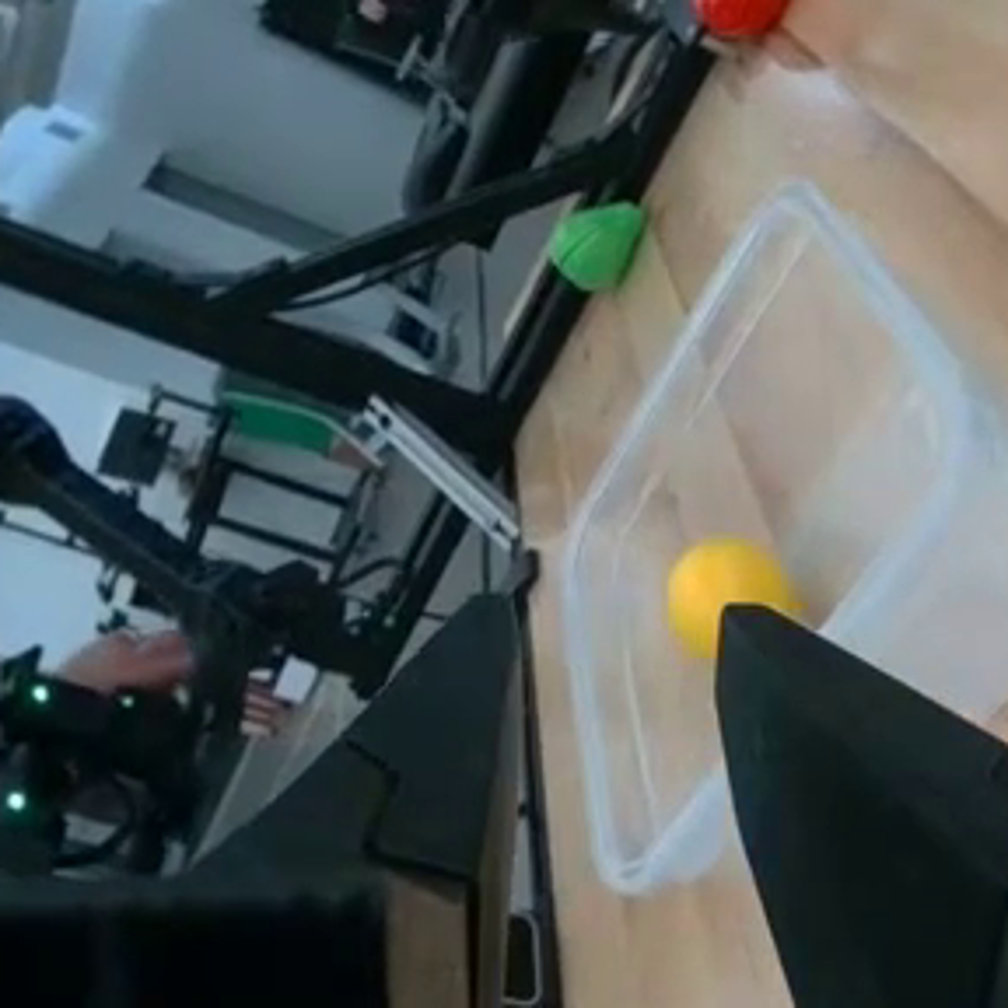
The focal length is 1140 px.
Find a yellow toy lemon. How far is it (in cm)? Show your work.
Location: (729, 572)
Edges: (669, 619), (779, 566)
Apparent size = sqrt((779 - 669)**2 + (619 - 566)**2) = 122 px
Real size ~ 4.1 cm
Distance = focal length * real size / apparent size = 1140 * 4.1 / 122 = 38.3 cm
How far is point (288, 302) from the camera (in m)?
0.773
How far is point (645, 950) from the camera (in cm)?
41.7
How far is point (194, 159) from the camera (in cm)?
491.0
